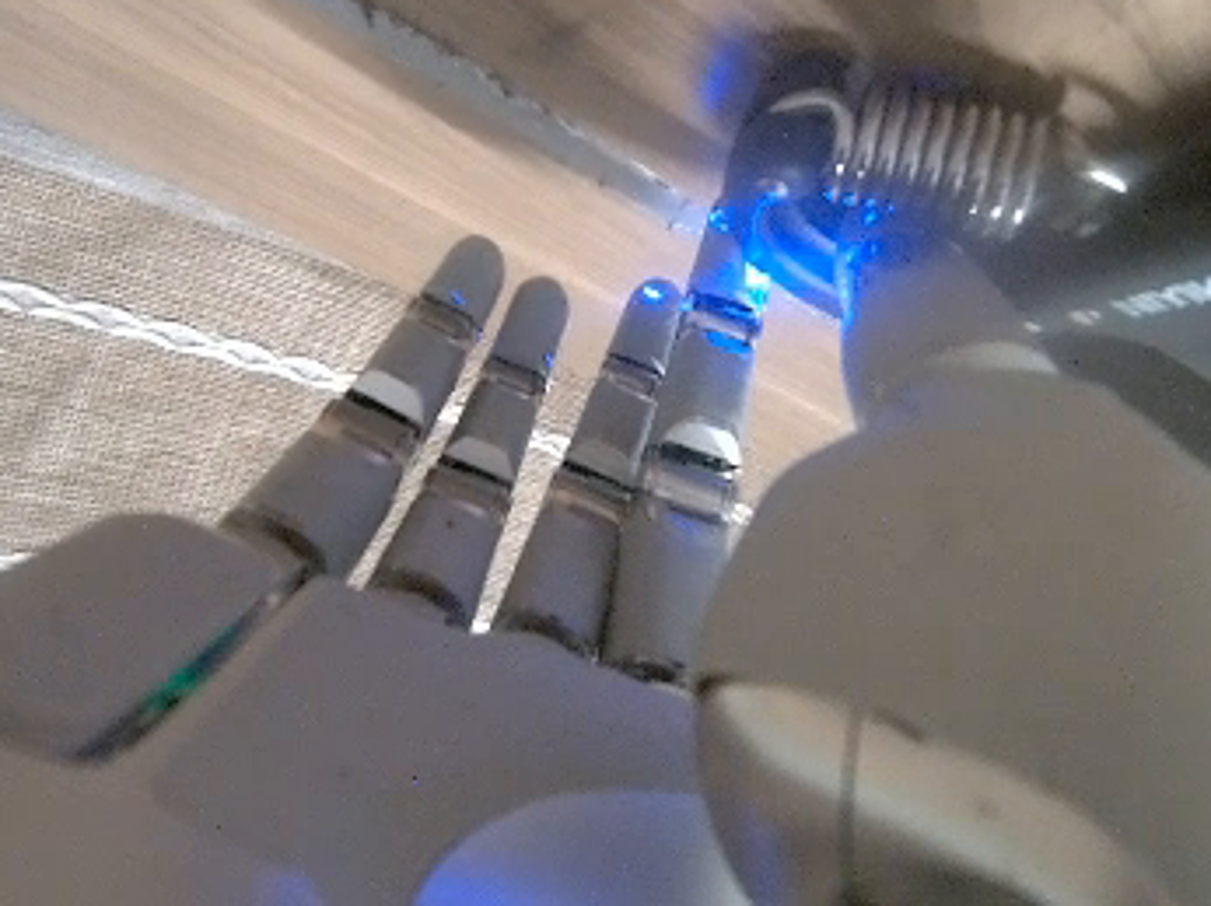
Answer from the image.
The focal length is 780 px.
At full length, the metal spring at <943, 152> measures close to 3 cm.
